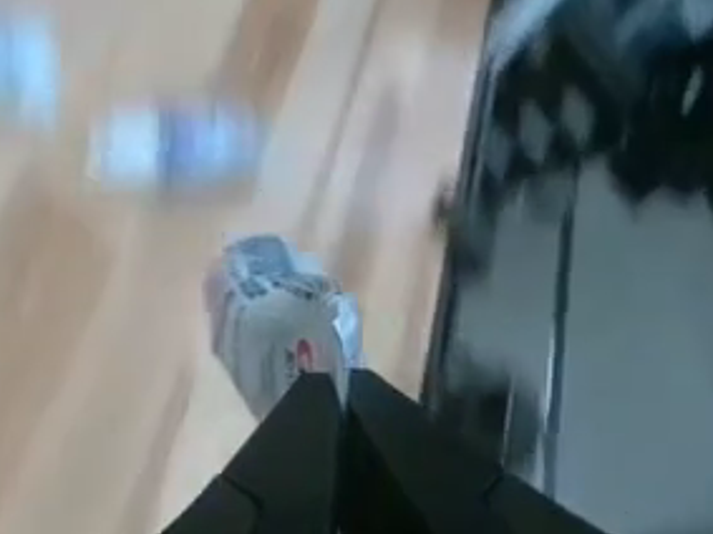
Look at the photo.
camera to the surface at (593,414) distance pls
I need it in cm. 248.5 cm
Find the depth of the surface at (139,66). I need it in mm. 343 mm
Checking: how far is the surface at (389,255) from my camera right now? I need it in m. 0.447 m
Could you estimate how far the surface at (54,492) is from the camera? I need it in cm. 26.1 cm
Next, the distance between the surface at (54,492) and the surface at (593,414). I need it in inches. 93.9 in
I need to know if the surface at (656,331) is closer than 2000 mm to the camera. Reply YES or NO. NO
